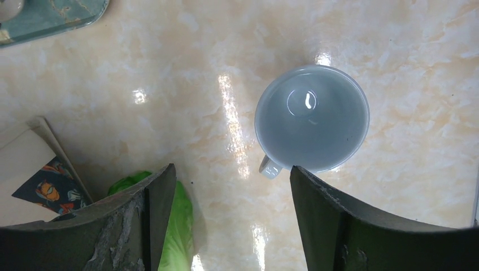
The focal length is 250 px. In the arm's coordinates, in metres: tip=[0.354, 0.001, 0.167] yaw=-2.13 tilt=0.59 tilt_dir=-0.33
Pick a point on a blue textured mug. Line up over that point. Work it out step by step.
Blue textured mug: pixel (312, 115)
Going straight down, the gripper lands at: (254, 118)
Offset right in the image ≈ 0.063 m
Offset up in the image ≈ 0.011 m
Image right, in the arm's axes = (cos(yaw), sin(yaw)) = (cos(-2.13), sin(-2.13)) = (-0.531, -0.848)
Image up, in the arm's axes = (-sin(yaw), cos(yaw)) = (0.848, -0.531)
Move = offset right × image right + offset up × image up = 0.063 × (-0.531, -0.848) + 0.011 × (0.848, -0.531) = (-0.024, -0.059) m
Target = tip + move = (0.354, 0.001) + (-0.024, -0.059) = (0.330, -0.058) m
Distance to move = √((-0.024)² + (-0.059)²) = 0.064 m
Lined up already (within 0.02 m)? 0.064 ≥ 0.02, so no
